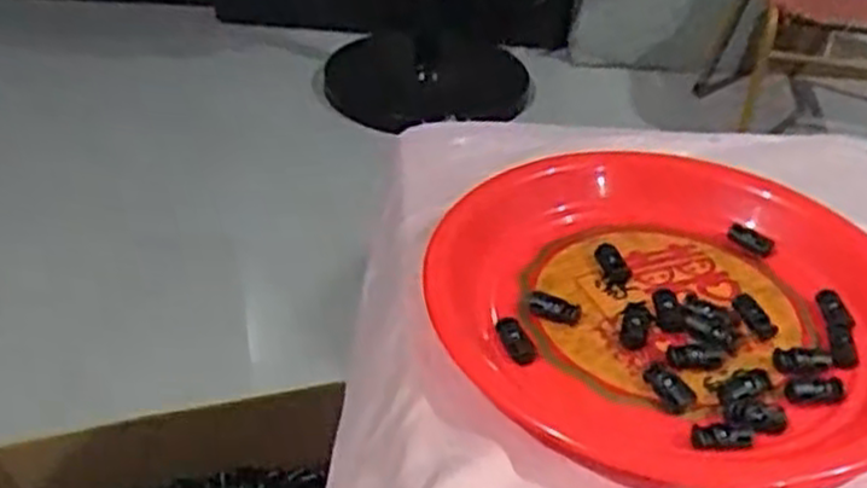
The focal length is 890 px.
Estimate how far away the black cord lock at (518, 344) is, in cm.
46.3
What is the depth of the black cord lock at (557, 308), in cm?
48.0
